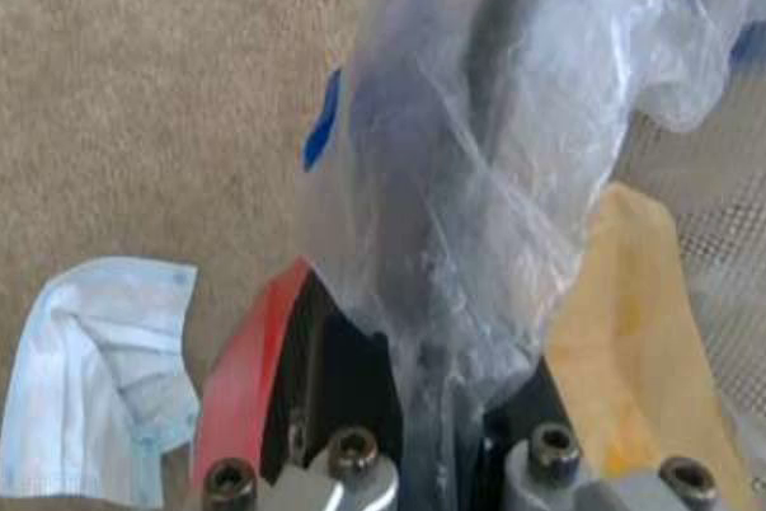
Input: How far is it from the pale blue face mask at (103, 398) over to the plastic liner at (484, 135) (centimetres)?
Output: 31 centimetres
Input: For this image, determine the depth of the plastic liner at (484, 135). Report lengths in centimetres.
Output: 10 centimetres
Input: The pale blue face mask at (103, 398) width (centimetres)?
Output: 10 centimetres
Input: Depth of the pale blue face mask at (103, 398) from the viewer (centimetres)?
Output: 36 centimetres
